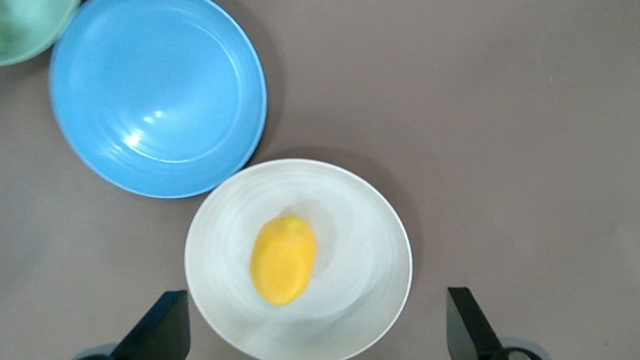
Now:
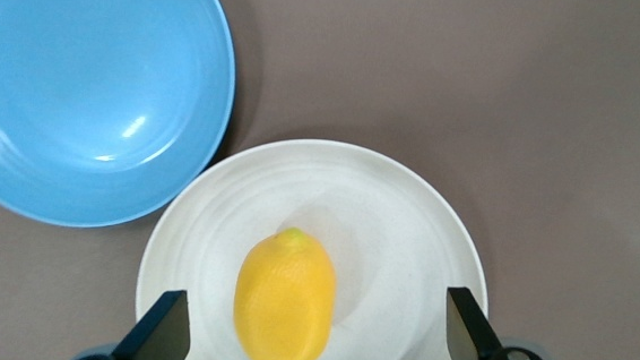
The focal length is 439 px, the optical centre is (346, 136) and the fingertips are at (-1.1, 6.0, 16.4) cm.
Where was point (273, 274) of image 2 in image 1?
[278, 244]
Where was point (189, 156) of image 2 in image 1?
[228, 158]
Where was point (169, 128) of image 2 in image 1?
[215, 137]
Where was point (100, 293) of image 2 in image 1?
[159, 239]
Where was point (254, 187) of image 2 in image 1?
[269, 182]
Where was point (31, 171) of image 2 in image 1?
[120, 155]
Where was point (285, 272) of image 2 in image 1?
[286, 243]
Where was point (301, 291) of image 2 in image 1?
[294, 256]
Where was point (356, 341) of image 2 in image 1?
[326, 288]
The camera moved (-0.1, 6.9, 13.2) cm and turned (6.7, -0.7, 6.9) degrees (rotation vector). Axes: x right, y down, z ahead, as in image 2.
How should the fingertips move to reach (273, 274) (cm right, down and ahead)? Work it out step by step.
Same point in image 1: (278, 244)
Lens distortion: small
Corrected for the turn = (278, 244) rotated by (-6.7, 0.7, -6.9) degrees = (298, 307)
Parallax in y = 307 - 274 = 33 px
Pixels from centre = 307 - 136 = 171 px
Depth = (focal length * move down - pixels from centre * move ahead) / parallax = (439 * 6.9 - 171 * 13.2) / 33 = (3029.1 - 2257.2) / 33 = 771.9 / 33 = 23.4 cm
Right of the camera = (x - centre x) * depth / focal length = (273 - 346) * 23.4 / 439 = -3.9 cm
Down from the camera = (y - centre y) * depth / focal length = (274 - 136) * 23.4 / 439 = 7.4 cm
Offset = (right, down, depth) - fingertips = (-3.9, 7.4, 23.4) - (-1.1, 6.0, 16.4) = (-2.8, 1.4, 7.0) cm
Between the fingers? no
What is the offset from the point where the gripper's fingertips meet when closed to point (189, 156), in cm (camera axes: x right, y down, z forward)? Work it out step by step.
Same point in image 1: (228, 158)
Lens distortion: small
Corrected for the turn = (228, 158) rotated by (-6.7, 0.7, -6.9) degrees = (239, 224)
Parallax in y = 224 - 156 = 68 px
Pixels from centre = 224 - 136 = 88 px
Depth = (focal length * move down - pixels from centre * move ahead) / parallax = (439 * 6.9 - 88 * 13.2) / 68 = (3029.1 - 1161.6) / 68 = 1867.5 / 68 = 27.5 cm
Right of the camera = (x - centre x) * depth / focal length = (189 - 346) * 27.5 / 439 = -9.8 cm
Down from the camera = (y - centre y) * depth / focal length = (156 - 136) * 27.5 / 439 = 1.3 cm
Offset = (right, down, depth) - fingertips = (-9.8, 1.3, 27.5) - (-1.1, 6.0, 16.4) = (-8.7, -4.7, 11.1) cm
Between the fingers? no
